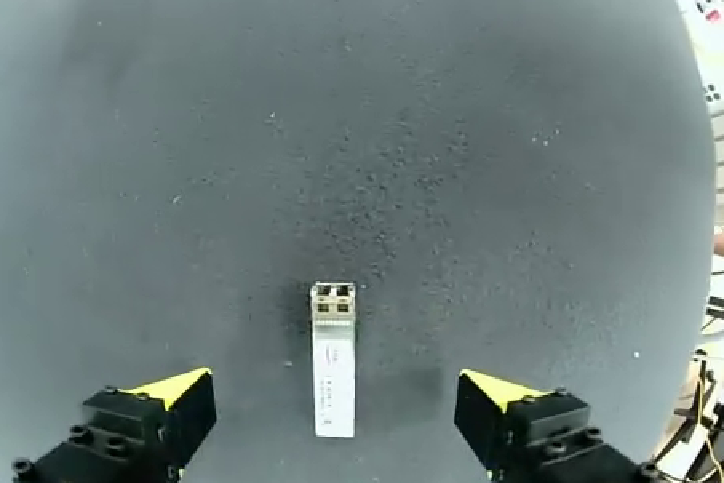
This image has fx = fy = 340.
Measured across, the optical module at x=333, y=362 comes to thirteen millimetres.
